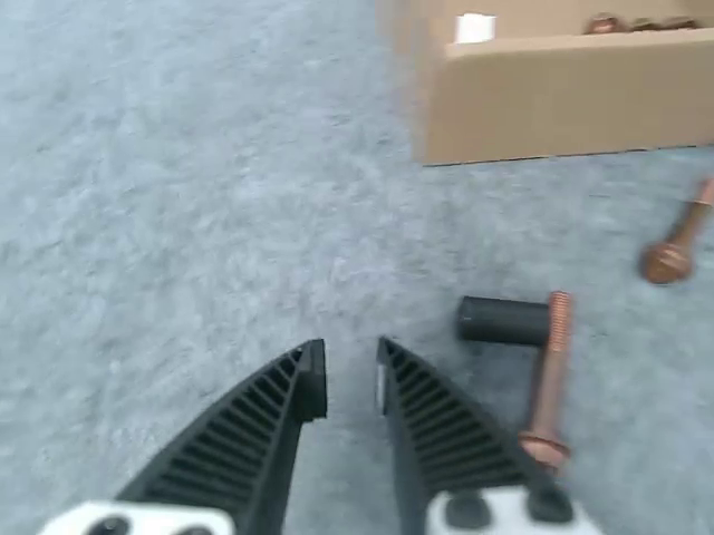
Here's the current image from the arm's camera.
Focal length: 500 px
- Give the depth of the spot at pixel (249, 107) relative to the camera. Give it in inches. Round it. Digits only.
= 11
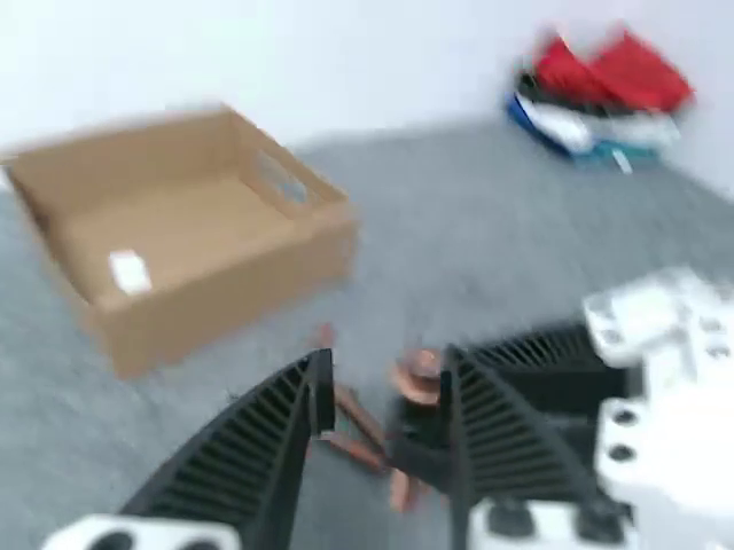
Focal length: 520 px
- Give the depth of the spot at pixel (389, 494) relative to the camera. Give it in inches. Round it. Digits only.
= 12
